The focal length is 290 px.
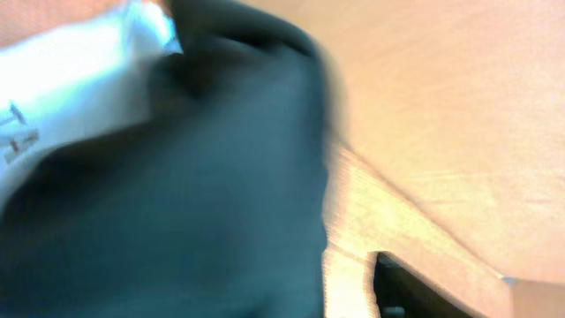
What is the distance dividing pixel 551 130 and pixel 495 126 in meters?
0.054

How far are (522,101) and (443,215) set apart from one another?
1.359 ft

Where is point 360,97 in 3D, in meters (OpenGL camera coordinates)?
(0.101, 0.082, -0.377)

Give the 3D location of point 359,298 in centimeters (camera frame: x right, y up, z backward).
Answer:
(12.5, -22.7, -46.9)

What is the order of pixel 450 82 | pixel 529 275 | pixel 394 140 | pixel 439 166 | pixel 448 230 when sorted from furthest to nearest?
pixel 529 275, pixel 448 230, pixel 439 166, pixel 394 140, pixel 450 82

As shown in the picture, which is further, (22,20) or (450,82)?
(450,82)

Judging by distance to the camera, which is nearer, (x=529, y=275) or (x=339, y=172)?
(x=339, y=172)

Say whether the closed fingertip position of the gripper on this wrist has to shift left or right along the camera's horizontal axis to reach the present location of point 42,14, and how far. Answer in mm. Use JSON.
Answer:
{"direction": "left", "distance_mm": 220}

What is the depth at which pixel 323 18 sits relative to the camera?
28.7 cm

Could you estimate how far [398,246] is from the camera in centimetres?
57.1

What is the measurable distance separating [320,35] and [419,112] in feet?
0.544

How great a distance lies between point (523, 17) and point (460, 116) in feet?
0.455

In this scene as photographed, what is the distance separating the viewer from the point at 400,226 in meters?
0.589

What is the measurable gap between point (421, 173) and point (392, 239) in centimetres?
14.6

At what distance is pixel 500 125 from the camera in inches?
13.74

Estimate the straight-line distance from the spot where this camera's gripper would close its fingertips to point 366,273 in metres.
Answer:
0.453

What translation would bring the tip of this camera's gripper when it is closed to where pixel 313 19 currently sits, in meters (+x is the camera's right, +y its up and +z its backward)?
(0.032, 0.177, -0.196)

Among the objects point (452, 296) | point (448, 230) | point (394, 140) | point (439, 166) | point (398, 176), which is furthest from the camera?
point (448, 230)

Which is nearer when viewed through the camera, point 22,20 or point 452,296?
point 22,20

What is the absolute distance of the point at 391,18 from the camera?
26.6 centimetres

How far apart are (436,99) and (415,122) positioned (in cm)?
5.4

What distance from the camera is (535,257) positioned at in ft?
2.403

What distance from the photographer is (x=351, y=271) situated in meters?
0.468

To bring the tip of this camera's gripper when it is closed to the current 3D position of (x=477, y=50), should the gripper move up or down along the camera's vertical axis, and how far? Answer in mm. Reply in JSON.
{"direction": "up", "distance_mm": 137}

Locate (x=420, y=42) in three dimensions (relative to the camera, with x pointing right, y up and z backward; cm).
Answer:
(13.4, 11.5, -27.9)

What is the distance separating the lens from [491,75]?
0.289 metres

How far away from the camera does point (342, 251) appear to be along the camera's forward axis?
46.5cm
